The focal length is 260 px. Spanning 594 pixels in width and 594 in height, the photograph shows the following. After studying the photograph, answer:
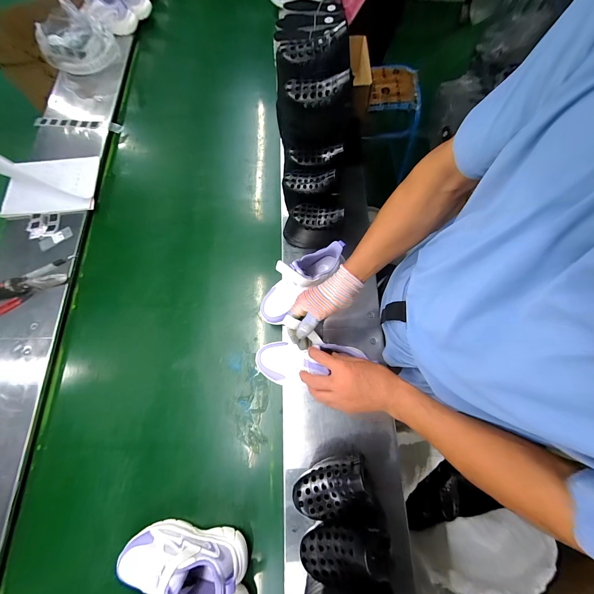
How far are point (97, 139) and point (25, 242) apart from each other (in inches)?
15.30

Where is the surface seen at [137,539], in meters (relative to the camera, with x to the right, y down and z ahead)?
(-0.312, 0.474, 0.507)

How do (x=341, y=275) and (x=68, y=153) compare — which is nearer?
(x=341, y=275)

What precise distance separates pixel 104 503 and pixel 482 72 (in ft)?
8.137

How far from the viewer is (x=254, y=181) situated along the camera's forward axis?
0.786 metres

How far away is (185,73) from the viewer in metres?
1.115

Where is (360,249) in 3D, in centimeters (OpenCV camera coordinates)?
(10.5, -7.9, 43.1)

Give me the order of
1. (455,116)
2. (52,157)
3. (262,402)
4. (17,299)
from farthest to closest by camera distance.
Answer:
(455,116) → (52,157) → (17,299) → (262,402)

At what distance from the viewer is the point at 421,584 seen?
0.790 m

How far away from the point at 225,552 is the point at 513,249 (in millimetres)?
650

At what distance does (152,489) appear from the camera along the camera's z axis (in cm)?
55.7

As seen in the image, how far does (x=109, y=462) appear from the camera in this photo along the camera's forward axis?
1.887ft

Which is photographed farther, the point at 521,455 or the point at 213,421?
the point at 213,421

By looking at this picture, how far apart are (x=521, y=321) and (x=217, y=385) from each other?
1.940 feet

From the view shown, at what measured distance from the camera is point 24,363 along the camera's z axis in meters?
0.624

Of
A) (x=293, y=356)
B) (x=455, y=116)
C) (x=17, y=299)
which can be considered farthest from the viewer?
(x=455, y=116)

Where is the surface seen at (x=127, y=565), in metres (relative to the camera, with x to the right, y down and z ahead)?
(-0.313, 0.496, 0.479)

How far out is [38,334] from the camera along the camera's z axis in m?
0.647

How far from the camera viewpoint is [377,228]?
41.1 cm

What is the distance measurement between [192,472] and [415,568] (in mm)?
779

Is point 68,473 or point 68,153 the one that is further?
point 68,153

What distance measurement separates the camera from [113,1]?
2.975 feet

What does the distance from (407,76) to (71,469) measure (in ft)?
5.353
